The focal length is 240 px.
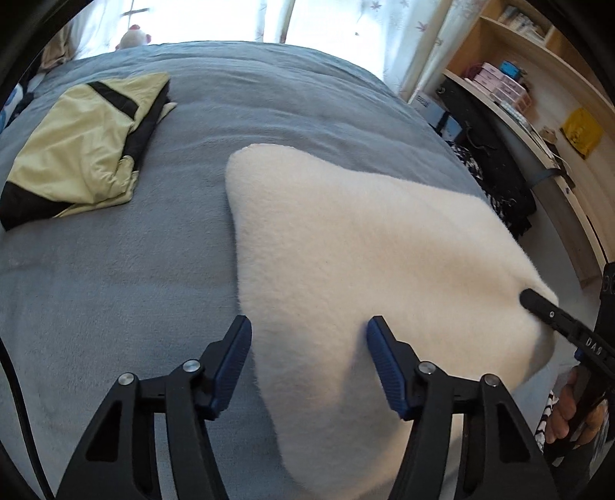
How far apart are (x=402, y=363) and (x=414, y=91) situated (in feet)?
4.756

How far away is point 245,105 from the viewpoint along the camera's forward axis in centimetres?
35.9

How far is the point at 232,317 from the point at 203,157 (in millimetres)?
212

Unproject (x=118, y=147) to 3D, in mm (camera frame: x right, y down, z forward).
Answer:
(-231, -139, 196)

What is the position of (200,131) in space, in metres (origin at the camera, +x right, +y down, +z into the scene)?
(-0.157, -0.192, 0.289)

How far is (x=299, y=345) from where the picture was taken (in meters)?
0.127

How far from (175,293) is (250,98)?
1.292ft

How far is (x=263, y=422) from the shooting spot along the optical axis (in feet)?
0.507

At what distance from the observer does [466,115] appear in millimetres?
736

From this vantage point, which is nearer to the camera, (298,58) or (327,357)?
(327,357)

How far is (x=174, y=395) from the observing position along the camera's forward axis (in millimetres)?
59

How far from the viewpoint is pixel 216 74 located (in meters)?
0.383

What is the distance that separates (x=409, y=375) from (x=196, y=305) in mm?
174

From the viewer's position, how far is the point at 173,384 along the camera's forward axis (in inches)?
2.54

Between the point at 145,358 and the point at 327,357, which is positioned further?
the point at 145,358

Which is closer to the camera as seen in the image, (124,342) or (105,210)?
(124,342)

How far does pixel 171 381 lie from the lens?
0.065 metres

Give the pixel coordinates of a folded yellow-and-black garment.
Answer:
(80, 146)
